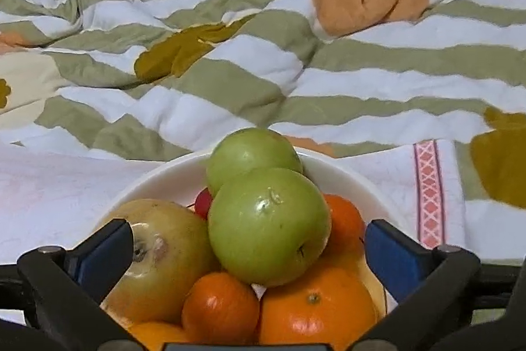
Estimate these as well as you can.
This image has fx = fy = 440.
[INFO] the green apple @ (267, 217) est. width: 54 mm
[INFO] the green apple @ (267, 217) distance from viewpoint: 179 mm
